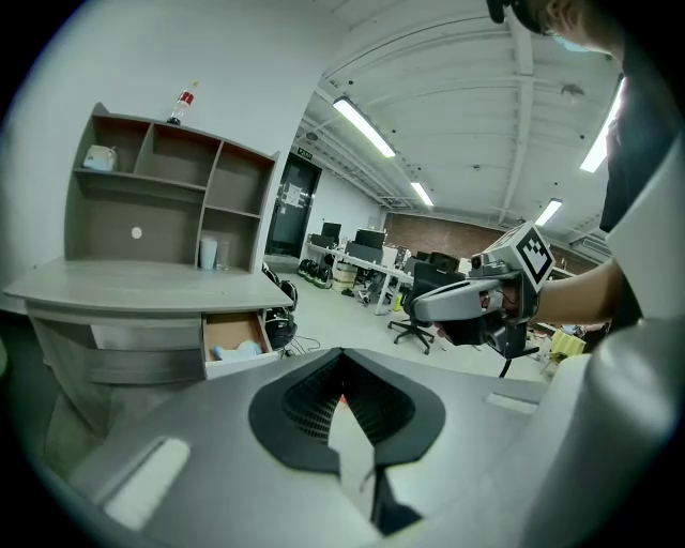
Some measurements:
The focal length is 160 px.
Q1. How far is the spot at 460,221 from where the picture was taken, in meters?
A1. The depth is 4.077 m.

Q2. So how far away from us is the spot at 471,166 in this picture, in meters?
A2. That's 2.124 m.

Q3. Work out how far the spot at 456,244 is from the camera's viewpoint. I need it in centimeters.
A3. I'd estimate 419.1 cm.

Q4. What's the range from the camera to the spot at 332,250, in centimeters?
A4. Its depth is about 331.9 cm.

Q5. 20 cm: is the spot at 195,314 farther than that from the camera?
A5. yes

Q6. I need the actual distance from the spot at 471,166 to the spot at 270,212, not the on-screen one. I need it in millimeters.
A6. Somewhere around 3374 mm.

